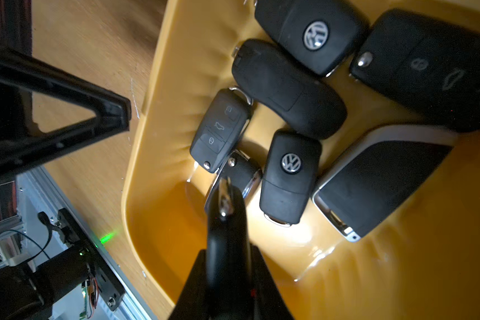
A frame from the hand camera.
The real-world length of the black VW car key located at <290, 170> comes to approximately 6.2cm.
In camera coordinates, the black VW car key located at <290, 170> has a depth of 12.3cm.
